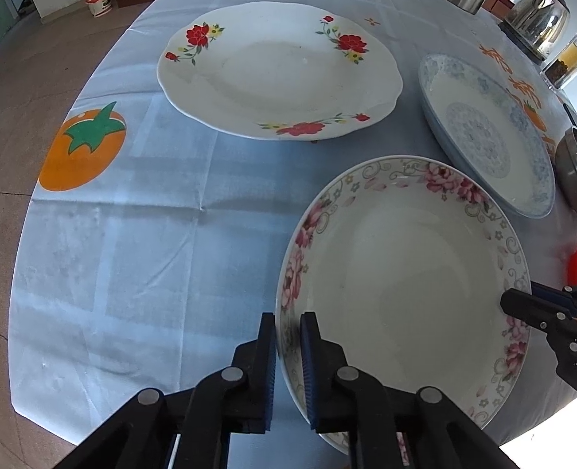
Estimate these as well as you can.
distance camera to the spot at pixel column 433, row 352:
139 mm
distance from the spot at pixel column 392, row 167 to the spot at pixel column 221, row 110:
113 mm
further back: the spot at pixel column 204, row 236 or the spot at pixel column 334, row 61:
the spot at pixel column 334, row 61
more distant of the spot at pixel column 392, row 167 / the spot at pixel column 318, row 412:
the spot at pixel column 392, row 167
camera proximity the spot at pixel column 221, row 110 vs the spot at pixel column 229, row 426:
the spot at pixel column 229, row 426
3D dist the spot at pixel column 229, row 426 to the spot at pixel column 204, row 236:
108 mm
